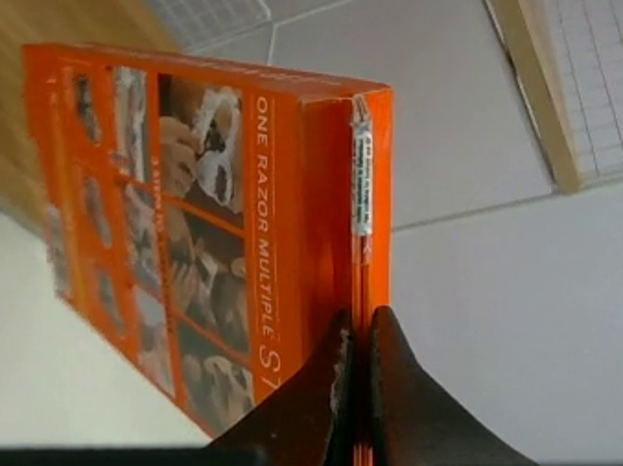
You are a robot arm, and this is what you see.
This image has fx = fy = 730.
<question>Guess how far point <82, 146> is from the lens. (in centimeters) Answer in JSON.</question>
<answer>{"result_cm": 21.3}</answer>
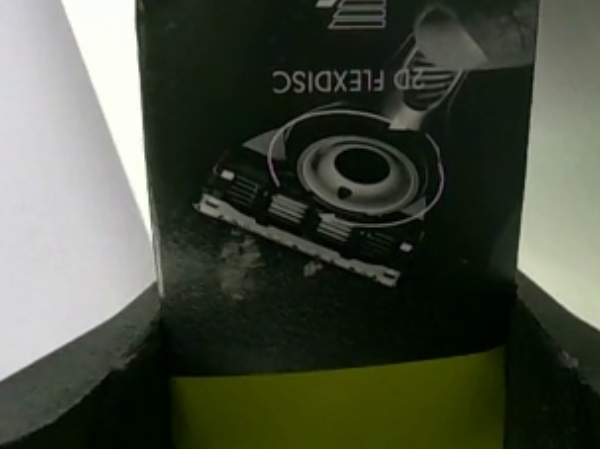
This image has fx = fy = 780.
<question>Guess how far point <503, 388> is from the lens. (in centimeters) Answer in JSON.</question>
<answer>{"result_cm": 12.0}</answer>
